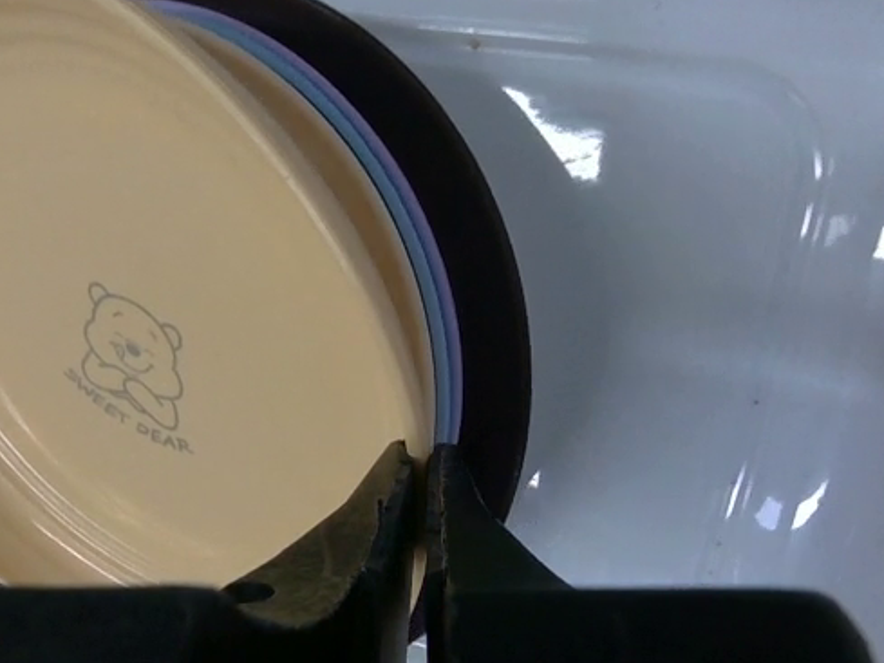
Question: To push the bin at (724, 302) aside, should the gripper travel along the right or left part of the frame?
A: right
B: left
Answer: A

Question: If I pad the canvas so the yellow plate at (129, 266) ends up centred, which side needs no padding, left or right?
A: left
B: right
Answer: B

